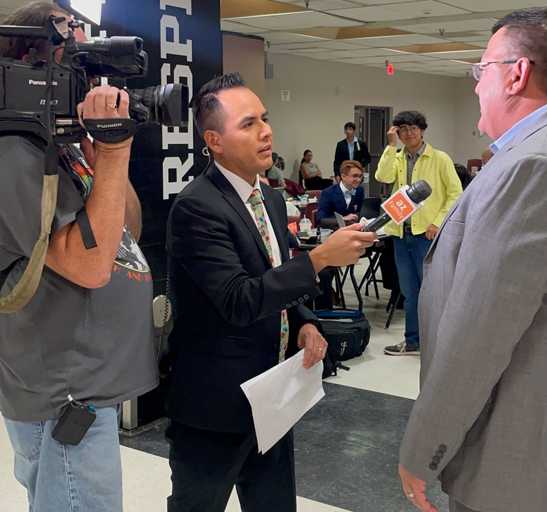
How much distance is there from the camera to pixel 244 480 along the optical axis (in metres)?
1.70

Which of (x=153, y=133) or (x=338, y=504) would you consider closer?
(x=338, y=504)

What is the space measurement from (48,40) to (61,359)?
23.6 inches

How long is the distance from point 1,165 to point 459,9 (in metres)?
8.07

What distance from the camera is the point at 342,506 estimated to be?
2453mm

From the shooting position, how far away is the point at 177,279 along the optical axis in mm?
1599

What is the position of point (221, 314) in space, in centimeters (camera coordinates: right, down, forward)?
(-12, 14, 151)

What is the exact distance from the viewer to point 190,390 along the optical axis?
5.12 ft

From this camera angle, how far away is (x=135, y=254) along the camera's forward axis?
4.69ft

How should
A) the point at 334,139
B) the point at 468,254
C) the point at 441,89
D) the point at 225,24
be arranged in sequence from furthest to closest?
the point at 441,89 → the point at 334,139 → the point at 225,24 → the point at 468,254

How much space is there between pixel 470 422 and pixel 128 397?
66 cm

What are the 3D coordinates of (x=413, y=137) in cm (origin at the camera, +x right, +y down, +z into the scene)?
(97, -82, 452)

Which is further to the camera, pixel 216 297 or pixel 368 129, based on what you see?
pixel 368 129

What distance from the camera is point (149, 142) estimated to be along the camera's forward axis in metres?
2.92

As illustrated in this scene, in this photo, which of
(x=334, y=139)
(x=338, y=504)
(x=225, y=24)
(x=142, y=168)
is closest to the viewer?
(x=338, y=504)

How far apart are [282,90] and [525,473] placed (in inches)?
470

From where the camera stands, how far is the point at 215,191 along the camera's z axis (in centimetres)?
158

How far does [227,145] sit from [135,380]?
0.64m

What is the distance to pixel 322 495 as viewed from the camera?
2541mm

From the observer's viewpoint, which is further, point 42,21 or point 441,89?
point 441,89

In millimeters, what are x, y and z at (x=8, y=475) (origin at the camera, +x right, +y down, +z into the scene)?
(-1106, 917, 2699)

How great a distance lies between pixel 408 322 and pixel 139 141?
246 centimetres

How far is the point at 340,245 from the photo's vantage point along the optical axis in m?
1.49
